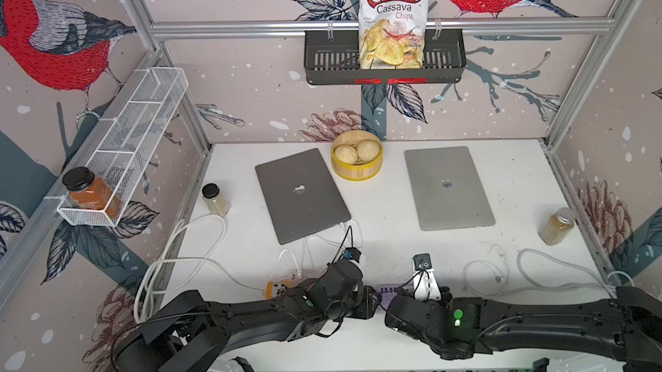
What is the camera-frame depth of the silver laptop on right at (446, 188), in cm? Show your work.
True size ~ 21.6 cm
Edges: (413, 194), (480, 181)
Size in pixels = sqrt((480 - 413)**2 + (194 - 181)**2) = 68 px
Focal length ~ 360 px
Depth = focal length * true size / size in pixels = 360 * 21.6 / 68 = 114.4 cm
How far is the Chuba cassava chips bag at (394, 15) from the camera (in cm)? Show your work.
True size ~ 16.4 cm
Edges: (360, 15), (428, 15)
Size in pixels = 428 - 360 = 68 px
Depth = focal length * true size / size in pixels = 360 * 16.4 / 68 = 86.8 cm
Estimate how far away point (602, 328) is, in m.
0.45
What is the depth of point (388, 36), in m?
0.87
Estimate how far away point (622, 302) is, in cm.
45.3
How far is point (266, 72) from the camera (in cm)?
109.0
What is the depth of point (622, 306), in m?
0.46
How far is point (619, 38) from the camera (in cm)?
95.0
